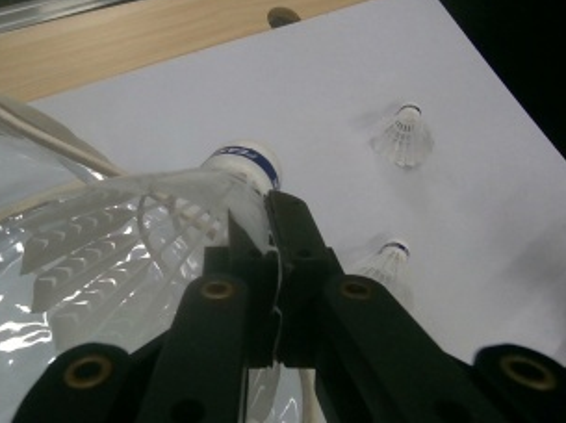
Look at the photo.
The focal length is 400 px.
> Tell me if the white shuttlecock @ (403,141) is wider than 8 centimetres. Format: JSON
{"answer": false}
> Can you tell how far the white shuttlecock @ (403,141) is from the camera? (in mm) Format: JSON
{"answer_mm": 480}
